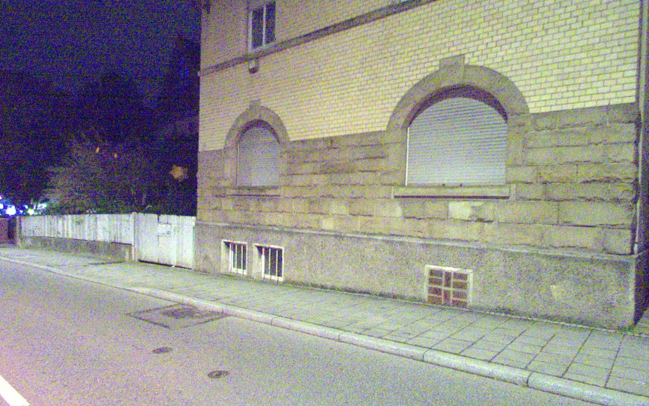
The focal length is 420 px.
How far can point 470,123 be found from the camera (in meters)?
6.50

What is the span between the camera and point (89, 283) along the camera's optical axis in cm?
957

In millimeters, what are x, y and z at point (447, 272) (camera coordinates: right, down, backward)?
(1851, 1029, -6363)

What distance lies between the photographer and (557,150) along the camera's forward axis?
18.1ft

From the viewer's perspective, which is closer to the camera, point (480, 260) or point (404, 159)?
point (480, 260)

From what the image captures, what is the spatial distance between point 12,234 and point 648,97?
1211 inches

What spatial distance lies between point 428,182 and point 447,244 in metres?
1.10

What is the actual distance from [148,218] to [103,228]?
3.12 m

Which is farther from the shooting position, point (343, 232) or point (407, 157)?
point (343, 232)

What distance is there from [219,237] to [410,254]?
5211 mm

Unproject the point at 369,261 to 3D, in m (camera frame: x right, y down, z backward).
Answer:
(0.77, 0.98, -7.29)

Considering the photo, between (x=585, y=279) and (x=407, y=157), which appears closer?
(x=585, y=279)

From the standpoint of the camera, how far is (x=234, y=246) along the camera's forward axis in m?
10.2

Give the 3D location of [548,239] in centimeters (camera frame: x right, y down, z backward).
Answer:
(295, 47, -557)

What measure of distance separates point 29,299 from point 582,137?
942 cm

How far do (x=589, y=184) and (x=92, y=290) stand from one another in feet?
29.8

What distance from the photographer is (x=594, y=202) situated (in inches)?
206

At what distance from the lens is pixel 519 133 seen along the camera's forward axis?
5822 mm

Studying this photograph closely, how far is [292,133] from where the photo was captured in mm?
8730

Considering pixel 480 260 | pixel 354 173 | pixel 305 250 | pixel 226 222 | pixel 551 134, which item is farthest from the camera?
pixel 226 222

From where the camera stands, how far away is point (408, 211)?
6.90 meters

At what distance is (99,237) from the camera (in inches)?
587

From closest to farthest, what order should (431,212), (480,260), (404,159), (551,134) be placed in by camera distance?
(551,134), (480,260), (431,212), (404,159)
